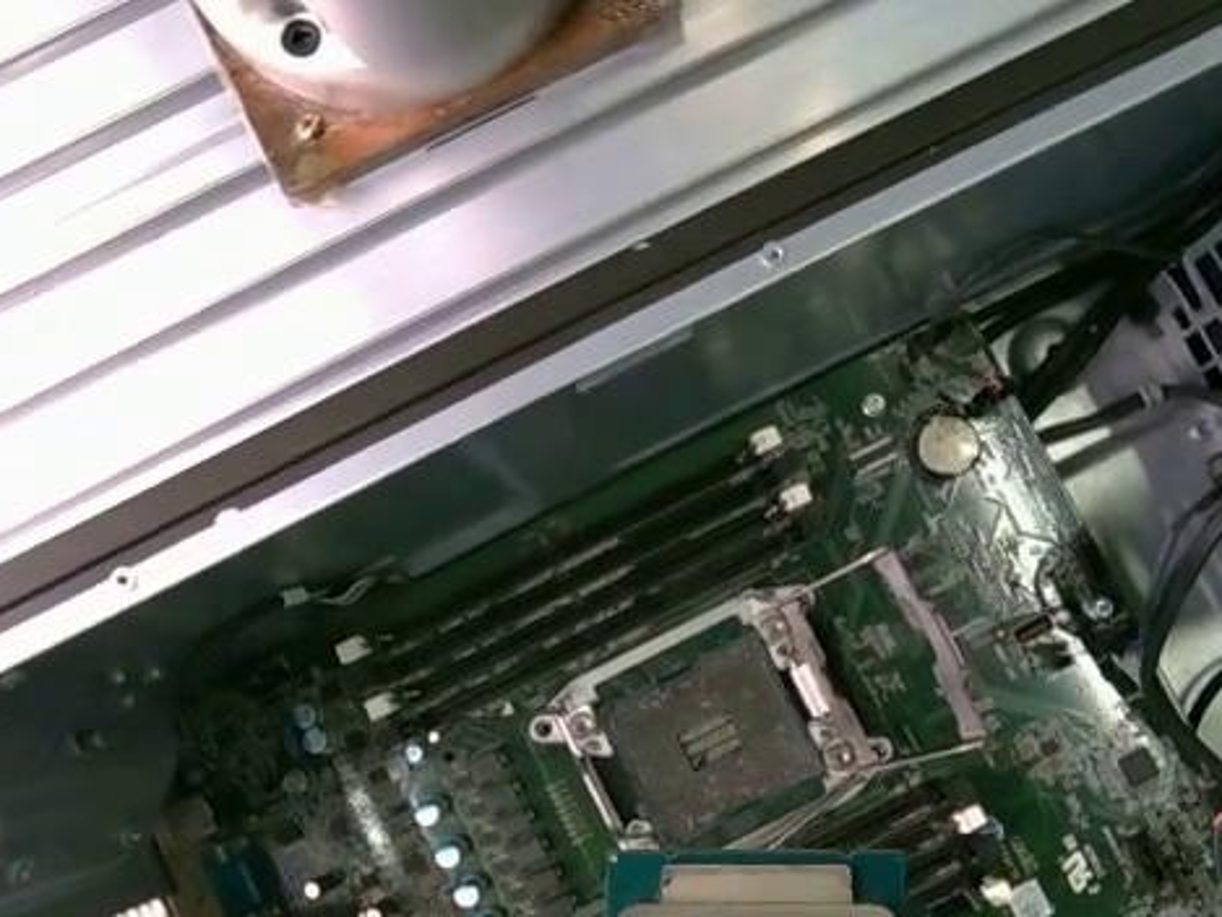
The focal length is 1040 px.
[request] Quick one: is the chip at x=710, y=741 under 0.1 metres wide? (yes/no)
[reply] Yes
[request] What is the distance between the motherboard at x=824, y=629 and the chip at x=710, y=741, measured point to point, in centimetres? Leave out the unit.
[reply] 5.2
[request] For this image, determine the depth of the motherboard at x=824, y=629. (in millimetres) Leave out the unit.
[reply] 341
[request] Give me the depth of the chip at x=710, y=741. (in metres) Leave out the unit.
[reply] 0.337
